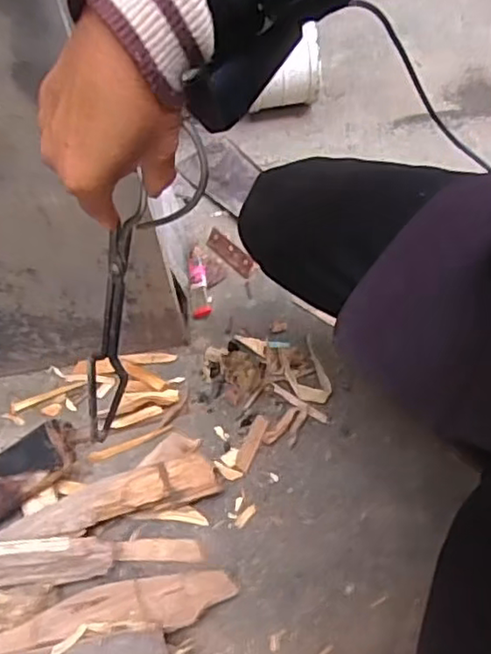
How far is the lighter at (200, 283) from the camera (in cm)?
75.6
